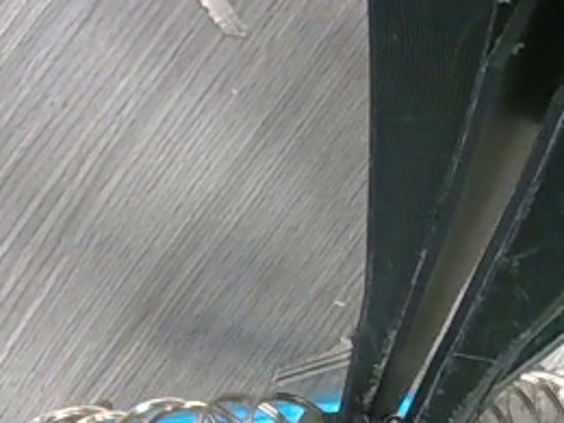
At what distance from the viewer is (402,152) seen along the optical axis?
125 mm

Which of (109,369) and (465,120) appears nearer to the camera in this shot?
(465,120)

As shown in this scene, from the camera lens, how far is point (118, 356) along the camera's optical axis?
307mm

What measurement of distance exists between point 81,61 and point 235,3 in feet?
0.193

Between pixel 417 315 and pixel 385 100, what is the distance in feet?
0.117

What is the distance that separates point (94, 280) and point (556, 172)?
227 mm

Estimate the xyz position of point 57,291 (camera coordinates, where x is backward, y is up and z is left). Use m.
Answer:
(-0.311, -0.029, 0.079)

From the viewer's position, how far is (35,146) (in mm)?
318

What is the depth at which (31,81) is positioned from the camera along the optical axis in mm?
321

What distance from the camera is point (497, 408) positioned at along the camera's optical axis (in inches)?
6.88

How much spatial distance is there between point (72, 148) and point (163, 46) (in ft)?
0.160

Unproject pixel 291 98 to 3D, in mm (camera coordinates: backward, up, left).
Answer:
(-315, 40, -4)

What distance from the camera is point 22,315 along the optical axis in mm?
310

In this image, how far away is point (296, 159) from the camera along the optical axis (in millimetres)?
312

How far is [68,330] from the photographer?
1.013 ft

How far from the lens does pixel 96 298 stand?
31.0 centimetres

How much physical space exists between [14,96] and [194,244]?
8.3cm

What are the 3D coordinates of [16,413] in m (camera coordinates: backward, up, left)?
(-0.306, -0.072, 0.094)

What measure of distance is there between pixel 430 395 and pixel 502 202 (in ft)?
0.112

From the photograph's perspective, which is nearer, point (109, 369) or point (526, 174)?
point (526, 174)
